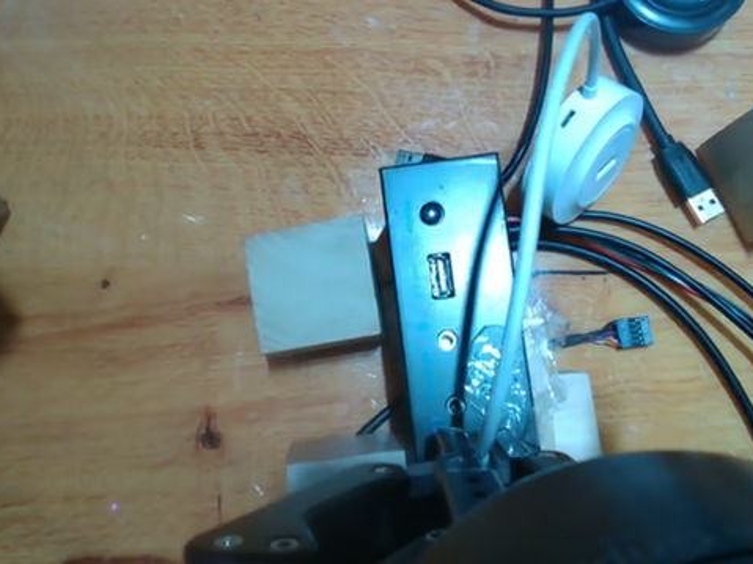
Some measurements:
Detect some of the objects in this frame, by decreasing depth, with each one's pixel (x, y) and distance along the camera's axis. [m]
1. black USB cable: [676, 162]; 0.315 m
2. wooden block: [312, 286]; 0.277 m
3. wooden block: [310, 462]; 0.263 m

